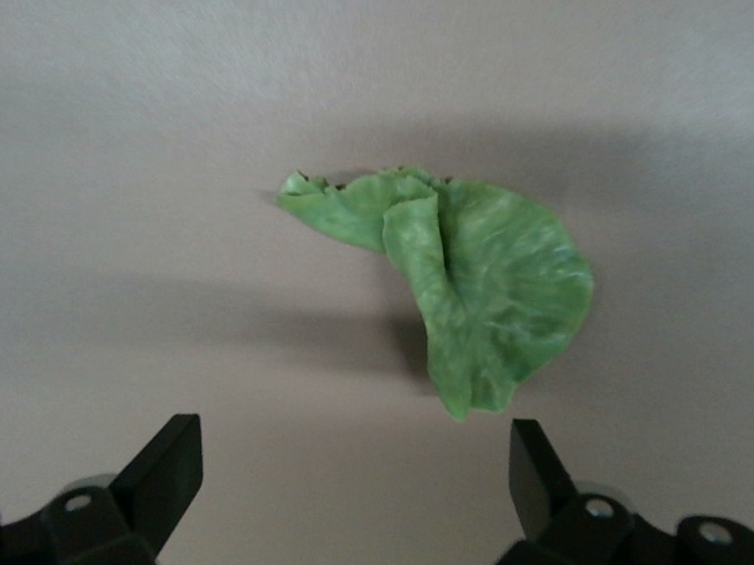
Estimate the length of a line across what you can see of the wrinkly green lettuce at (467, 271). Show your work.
Actual span ≈ 12.1 cm
Edges: (383, 170), (544, 365)
Span in pixels = √((544 − 383)² + (365 − 170)²) = 253 px
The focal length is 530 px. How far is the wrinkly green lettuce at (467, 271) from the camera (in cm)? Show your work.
Depth = focal length × actual span / span in pixels = 530 × 12.1 / 253 = 25.3 cm
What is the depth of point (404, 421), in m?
0.264
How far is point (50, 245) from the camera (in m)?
0.241
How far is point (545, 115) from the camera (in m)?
0.223
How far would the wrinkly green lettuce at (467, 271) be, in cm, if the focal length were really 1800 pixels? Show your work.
Depth = focal length × actual span / span in pixels = 1800 × 12.1 / 253 = 86.1 cm
